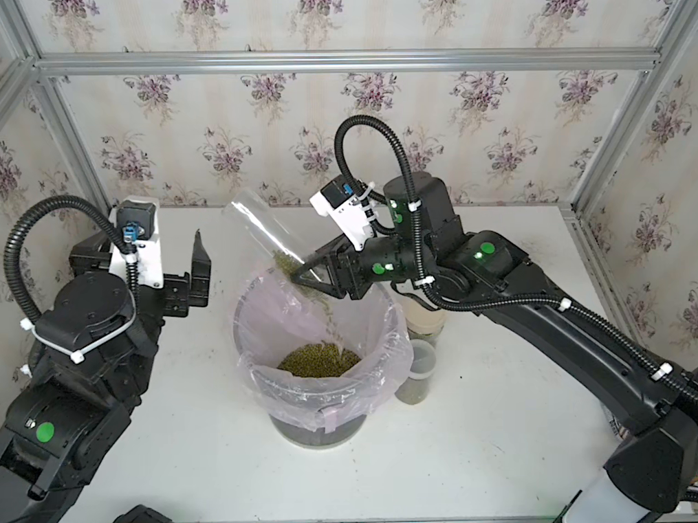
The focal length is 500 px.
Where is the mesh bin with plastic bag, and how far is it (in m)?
(277, 315), 0.828 m
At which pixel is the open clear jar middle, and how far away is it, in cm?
(423, 353), 87.8 cm
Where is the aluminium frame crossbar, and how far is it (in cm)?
(523, 58), 97.1 cm
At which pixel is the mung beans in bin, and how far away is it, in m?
(322, 359), 0.930 m
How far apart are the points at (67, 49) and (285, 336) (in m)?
0.687
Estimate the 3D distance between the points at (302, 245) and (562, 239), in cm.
76.6
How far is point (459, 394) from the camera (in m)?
0.929
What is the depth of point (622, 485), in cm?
49.4
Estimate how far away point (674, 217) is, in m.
0.992
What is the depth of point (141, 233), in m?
0.466
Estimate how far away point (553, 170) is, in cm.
121.4
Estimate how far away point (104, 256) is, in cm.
57.2
